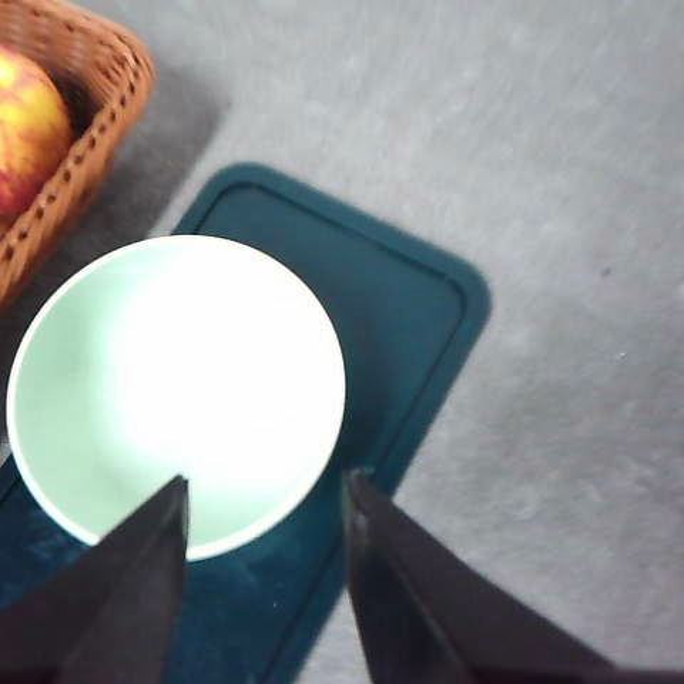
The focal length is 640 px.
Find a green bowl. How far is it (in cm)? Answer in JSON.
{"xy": [185, 356], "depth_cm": 30.4}
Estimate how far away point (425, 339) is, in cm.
31.8
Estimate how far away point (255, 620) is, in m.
0.278
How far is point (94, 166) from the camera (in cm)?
29.8
